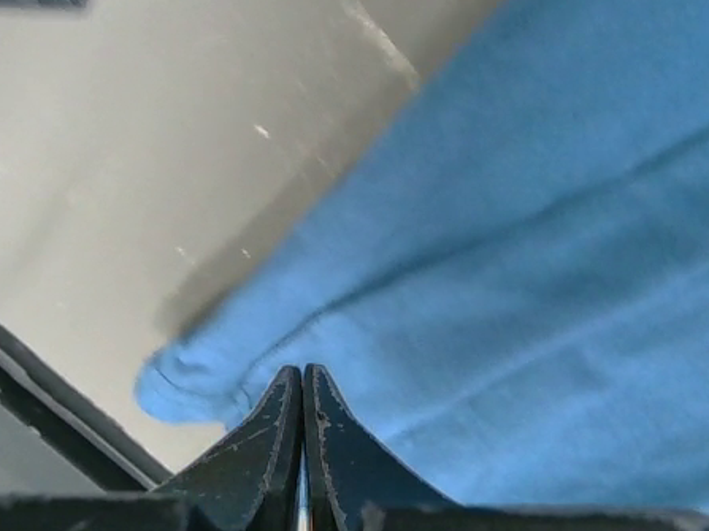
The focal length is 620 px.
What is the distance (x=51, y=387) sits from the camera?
0.830ft

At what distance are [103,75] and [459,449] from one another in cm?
15.4

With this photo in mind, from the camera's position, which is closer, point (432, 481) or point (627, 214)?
point (627, 214)

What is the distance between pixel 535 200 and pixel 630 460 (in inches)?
3.44

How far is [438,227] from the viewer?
162mm

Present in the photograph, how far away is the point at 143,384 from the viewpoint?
19.6 centimetres

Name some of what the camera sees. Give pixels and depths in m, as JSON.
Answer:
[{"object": "t-shirt", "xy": [573, 224], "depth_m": 0.154}]

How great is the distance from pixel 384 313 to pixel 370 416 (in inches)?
1.32

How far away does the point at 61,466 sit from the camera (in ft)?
0.881

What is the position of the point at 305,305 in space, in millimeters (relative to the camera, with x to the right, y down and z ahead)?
(-14, 11, 176)

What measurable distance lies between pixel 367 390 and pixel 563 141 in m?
0.086

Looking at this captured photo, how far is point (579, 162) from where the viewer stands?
0.150 meters

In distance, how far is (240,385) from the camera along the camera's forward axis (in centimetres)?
19.6

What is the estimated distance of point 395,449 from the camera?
19.2 centimetres

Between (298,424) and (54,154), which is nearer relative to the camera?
(298,424)

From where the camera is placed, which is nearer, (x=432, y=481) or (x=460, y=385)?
(x=460, y=385)

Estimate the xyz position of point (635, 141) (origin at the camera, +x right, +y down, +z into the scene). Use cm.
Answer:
(6.4, -2.8, 14.6)

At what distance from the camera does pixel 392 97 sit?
0.162 meters
